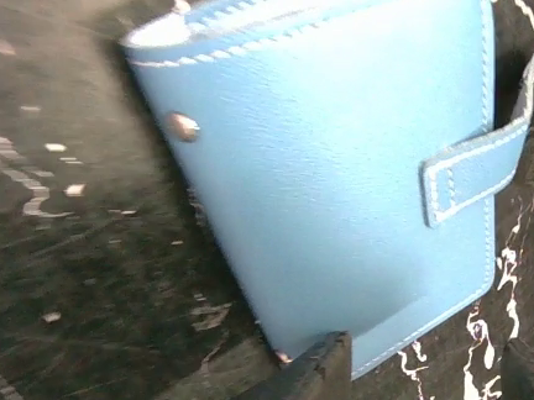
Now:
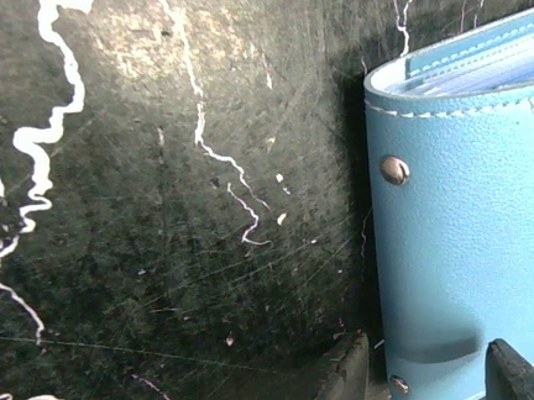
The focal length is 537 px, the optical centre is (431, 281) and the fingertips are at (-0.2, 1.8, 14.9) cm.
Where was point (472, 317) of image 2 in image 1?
[334, 275]
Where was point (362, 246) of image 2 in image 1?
[197, 215]
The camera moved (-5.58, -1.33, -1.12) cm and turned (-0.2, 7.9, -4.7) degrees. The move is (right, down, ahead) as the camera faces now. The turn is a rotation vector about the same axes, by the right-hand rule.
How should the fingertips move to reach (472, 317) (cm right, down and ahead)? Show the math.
Match in image 1: (334, 275)
Lens distortion: small
Without the rotation = (334, 275) rotated by (0.2, -7.9, 4.7) degrees = (256, 262)
Parallax in x = 256 - 472 = -216 px
Pixels from centre = 256 - 431 = -175 px
Depth = (focal length * move right - pixels from centre * move ahead) / parallax = (537 * (-5.58) - (-175) * (-1.12)) / (-216) = (-2996.46 - 196) / (-216) = -3192.46 / (-216) = 14.8 cm
Right of the camera = (x - centre x) * depth / focal length = (472 - 431) * 14.8 / 537 = 1.1 cm
Down from the camera = (y - centre y) * depth / focal length = (317 - 281) * 14.8 / 537 = 1.0 cm
Offset = (right, down, depth) - fingertips = (1.1, 1.0, 14.8) - (-0.2, 1.8, 14.9) = (1.3, -0.8, -0.1) cm
Is that point where the fingertips would close? maybe
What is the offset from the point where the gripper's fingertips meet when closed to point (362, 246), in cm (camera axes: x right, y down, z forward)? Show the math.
Match in image 1: (197, 215)
Lens distortion: small
Without the rotation = (197, 215) rotated by (0.2, -7.9, 4.7) degrees = (110, 185)
Parallax in x = 110 - 362 = -252 px
Pixels from centre = 110 - 431 = -321 px
Depth = (focal length * move right - pixels from centre * move ahead) / parallax = (537 * (-5.58) - (-321) * (-1.12)) / (-252) = (-2996.46 - 359.52) / (-252) = -3355.98 / (-252) = 13.3 cm
Right of the camera = (x - centre x) * depth / focal length = (362 - 431) * 13.3 / 537 = -1.7 cm
Down from the camera = (y - centre y) * depth / focal length = (246 - 281) * 13.3 / 537 = -0.9 cm
Offset = (right, down, depth) - fingertips = (-1.7, -0.9, 13.3) - (-0.2, 1.8, 14.9) = (-1.5, -2.7, -1.6) cm
Is that point where the fingertips would close? no
